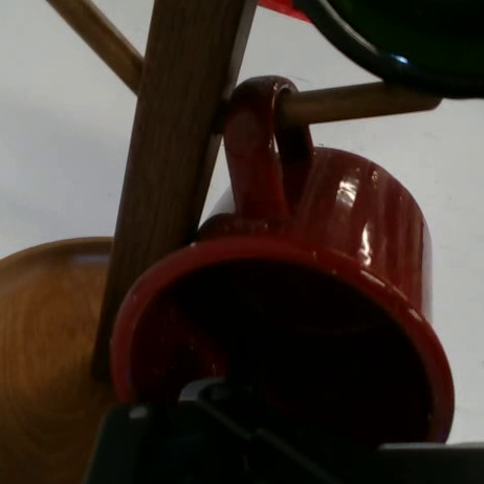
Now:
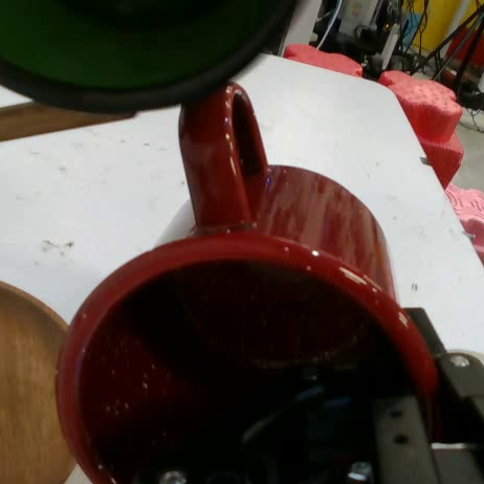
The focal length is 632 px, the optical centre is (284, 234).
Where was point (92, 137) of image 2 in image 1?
hidden
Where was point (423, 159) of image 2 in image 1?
out of view
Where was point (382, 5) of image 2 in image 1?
out of view
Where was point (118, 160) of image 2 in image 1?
hidden
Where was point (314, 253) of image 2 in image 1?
moved
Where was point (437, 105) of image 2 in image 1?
out of view
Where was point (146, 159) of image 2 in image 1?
hidden
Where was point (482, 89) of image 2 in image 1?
out of view
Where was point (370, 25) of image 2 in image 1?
out of view
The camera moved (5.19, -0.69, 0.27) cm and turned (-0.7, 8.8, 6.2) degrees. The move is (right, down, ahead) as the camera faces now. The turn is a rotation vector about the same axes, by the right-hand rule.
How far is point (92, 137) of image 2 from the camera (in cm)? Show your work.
In image 1: hidden, so can't triangulate
Depth by eye ~ 49.2 cm
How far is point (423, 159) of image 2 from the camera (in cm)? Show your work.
In image 1: out of view, so can't triangulate
Depth by eye ~ 63.6 cm
